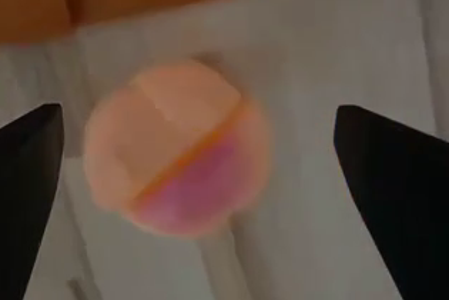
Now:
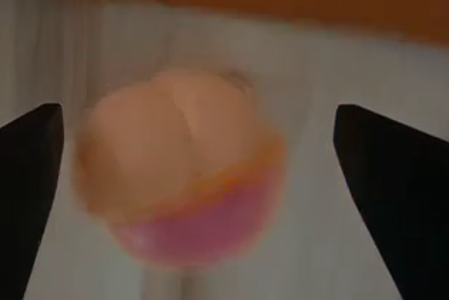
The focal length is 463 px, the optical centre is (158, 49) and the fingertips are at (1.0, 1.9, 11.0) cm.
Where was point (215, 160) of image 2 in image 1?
[193, 133]
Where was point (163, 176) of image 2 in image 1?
[155, 154]
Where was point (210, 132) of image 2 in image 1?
[180, 111]
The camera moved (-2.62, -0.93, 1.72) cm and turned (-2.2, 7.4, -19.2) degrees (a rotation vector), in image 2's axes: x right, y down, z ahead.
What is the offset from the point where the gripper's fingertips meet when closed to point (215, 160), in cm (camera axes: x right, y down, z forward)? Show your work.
Match in image 1: (193, 133)
Lens distortion: small
With the camera's turn undone = (193, 133) rotated by (2.2, -7.4, 19.2) degrees = (108, 112)
Shift in x = 108 - 215 = -107 px
Pixels from centre = 108 - 158 = -50 px
Depth = (focal length * move right - pixels from centre * move ahead) / shift = (463 * (-2.62) - (-50) * 1.72) / (-107) = (-1213.06 - (-86)) / (-107) = -1127.06 / (-107) = 10.5 cm
Right of the camera = (x - centre x) * depth / focal length = (215 - 158) * 10.5 / 463 = 1.3 cm
Down from the camera = (y - centre y) * depth / focal length = (160 - 49) * 10.5 / 463 = 2.5 cm
From the fingertips = (right, down, depth) - fingertips = (1.3, 2.5, 10.5) - (1.0, 1.9, 11.0) = (0.3, 0.6, -0.5) cm
Would closing now pinch that exact spot? yes
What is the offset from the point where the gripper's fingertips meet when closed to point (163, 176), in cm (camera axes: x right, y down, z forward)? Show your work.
Match in image 1: (155, 154)
Lens distortion: small
With the camera's turn undone = (155, 154) rotated by (2.2, -7.4, 19.2) degrees = (64, 120)
Shift in x = 64 - 163 = -99 px
Pixels from centre = 64 - 158 = -94 px
Depth = (focal length * move right - pixels from centre * move ahead) / shift = (463 * (-2.62) - (-94) * 1.72) / (-99) = (-1213.06 - (-161.68)) / (-99) = -1051.38 / (-99) = 10.6 cm
Right of the camera = (x - centre x) * depth / focal length = (163 - 158) * 10.6 / 463 = 0.1 cm
Down from the camera = (y - centre y) * depth / focal length = (176 - 49) * 10.6 / 463 = 2.9 cm
From the fingertips = (right, down, depth) - fingertips = (0.1, 2.9, 10.6) - (1.0, 1.9, 11.0) = (-0.9, 1.0, -0.4) cm
Would closing now pinch that exact spot? yes
